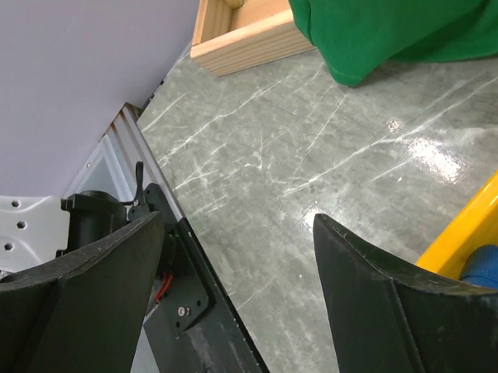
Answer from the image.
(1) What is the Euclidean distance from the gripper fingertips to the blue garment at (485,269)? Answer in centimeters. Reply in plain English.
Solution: Straight-line range from the fingertips to the blue garment: 16 cm.
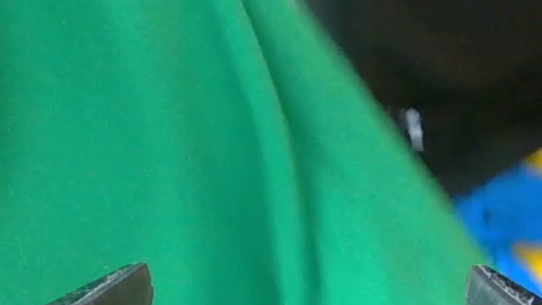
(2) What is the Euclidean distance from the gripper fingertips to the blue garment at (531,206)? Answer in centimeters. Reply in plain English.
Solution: Straight-line range from the fingertips to the blue garment: 29 cm.
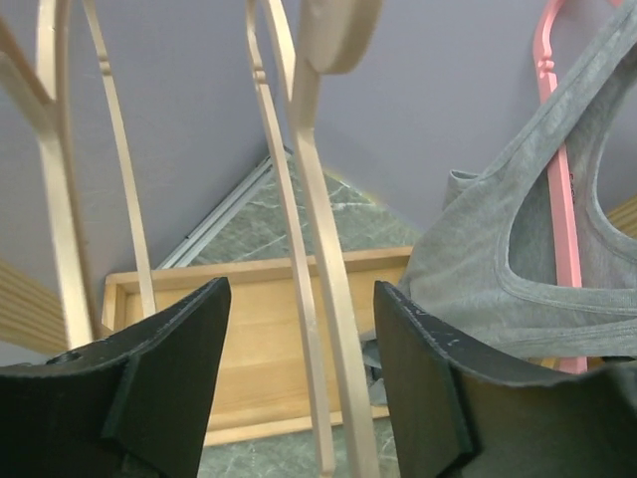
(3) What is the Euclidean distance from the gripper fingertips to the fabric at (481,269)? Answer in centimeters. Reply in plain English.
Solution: Straight-line range from the fingertips to the fabric at (481,269): 26 cm.
